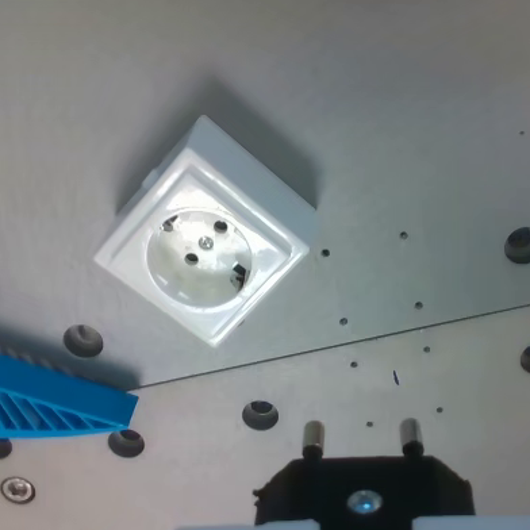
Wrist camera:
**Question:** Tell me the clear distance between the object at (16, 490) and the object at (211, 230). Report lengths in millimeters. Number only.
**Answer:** 154

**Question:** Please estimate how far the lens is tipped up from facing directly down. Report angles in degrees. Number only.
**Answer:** 25

